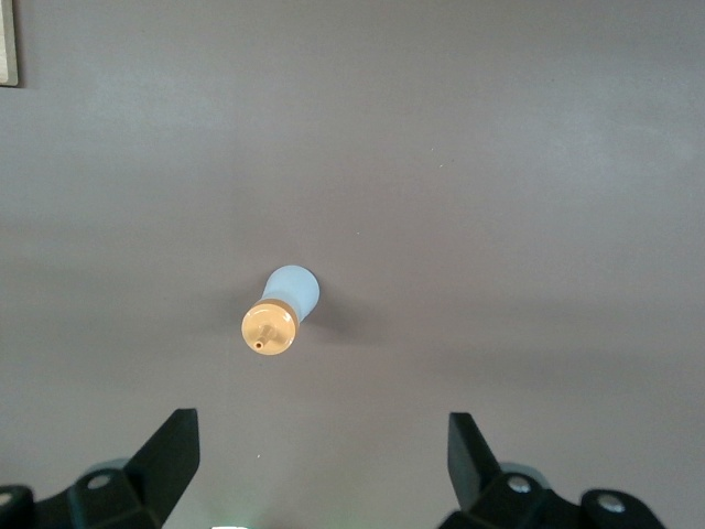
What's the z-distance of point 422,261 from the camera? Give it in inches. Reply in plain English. Point 422,261 appears at a camera distance of 22.0 in.
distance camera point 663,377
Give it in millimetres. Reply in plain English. The camera is separated from point 663,377 by 582 mm.
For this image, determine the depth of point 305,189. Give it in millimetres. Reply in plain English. The distance between the lens and point 305,189 is 543 mm.
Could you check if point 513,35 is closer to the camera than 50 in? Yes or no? Yes.
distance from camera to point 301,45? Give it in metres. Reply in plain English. From the lens, point 301,45 is about 0.512 m away.
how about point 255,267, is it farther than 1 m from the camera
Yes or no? No.
